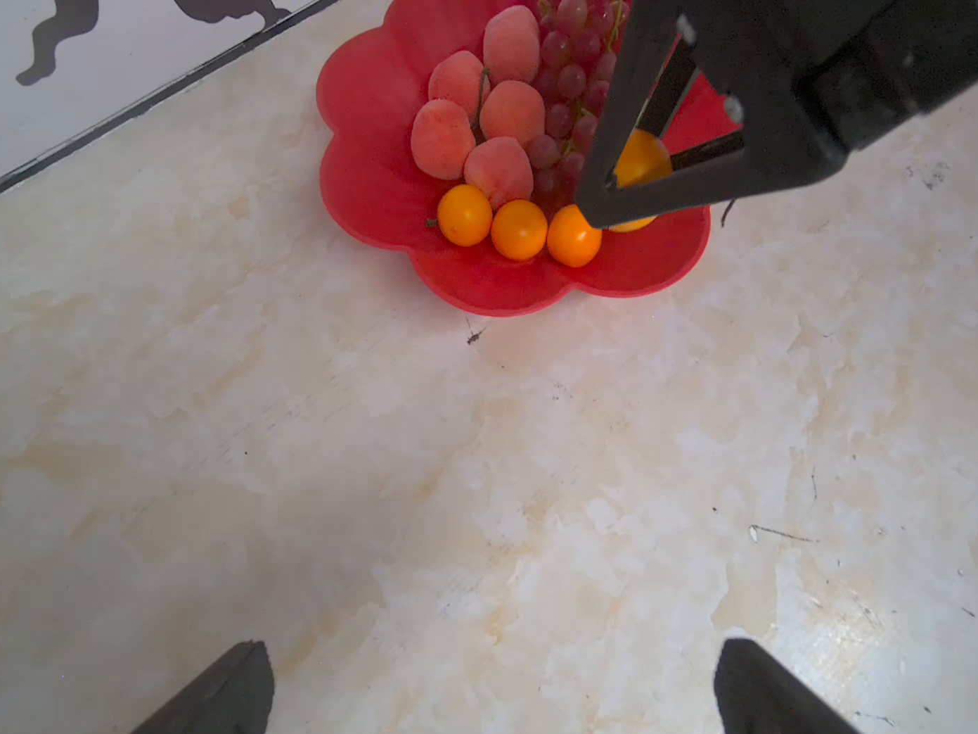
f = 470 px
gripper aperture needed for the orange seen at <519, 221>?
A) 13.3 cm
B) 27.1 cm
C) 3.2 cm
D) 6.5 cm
C
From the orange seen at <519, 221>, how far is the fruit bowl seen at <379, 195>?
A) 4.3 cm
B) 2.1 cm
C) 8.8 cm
C
